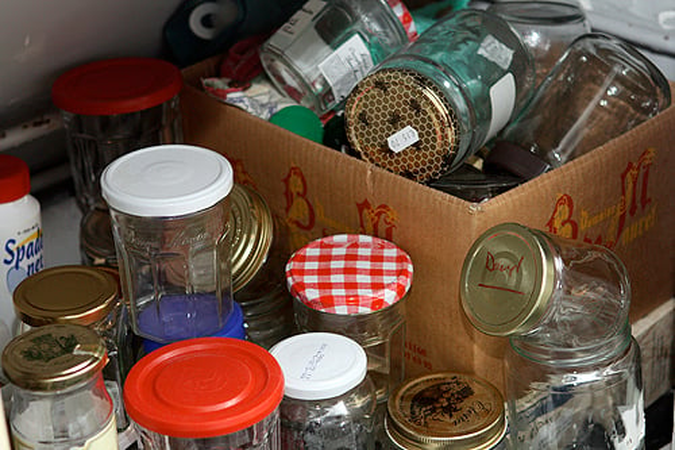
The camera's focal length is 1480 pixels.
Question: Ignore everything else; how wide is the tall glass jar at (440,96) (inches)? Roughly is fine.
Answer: Around 3 in, I'd say.

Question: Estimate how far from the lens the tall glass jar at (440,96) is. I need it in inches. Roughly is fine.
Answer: I'd estimate 37 in.

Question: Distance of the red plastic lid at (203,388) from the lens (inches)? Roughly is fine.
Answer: Its depth is about 32 in.

